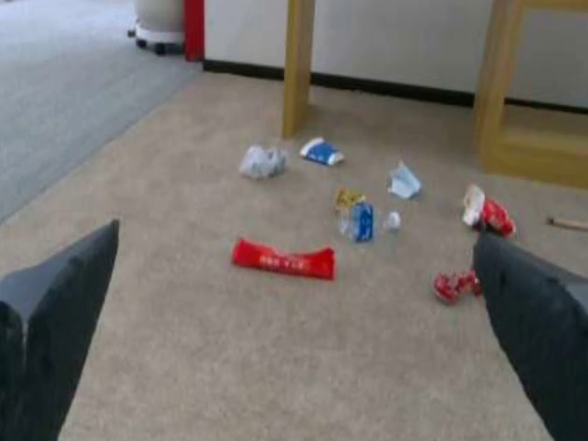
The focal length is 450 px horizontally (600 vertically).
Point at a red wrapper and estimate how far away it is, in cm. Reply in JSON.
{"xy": [250, 255], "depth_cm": 103.0}
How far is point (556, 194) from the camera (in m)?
1.373
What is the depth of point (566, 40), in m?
1.821
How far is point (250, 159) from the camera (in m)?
1.345
